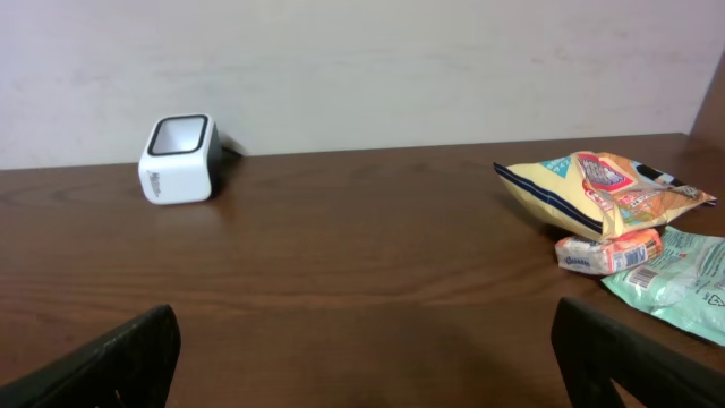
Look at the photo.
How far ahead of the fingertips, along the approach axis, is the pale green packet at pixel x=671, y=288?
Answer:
172 mm
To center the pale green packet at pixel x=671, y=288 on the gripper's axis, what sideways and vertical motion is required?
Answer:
right by 255 mm; down by 117 mm
